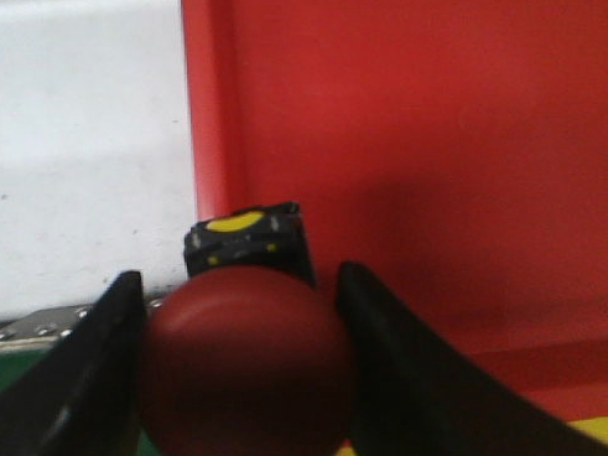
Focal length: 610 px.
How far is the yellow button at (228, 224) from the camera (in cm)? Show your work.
True size ≈ 1.0 cm
Edge pixels: (210, 229), (263, 216)
Size in pixels = √((263 − 210)² + (229 − 216)²) = 55 px
Distance from the camera = focal length × true size ÷ size in pixels = 610 × 1.0 ÷ 55 = 11.1 cm
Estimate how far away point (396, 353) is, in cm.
8.2
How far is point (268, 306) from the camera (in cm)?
8.9
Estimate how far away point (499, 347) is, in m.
0.279
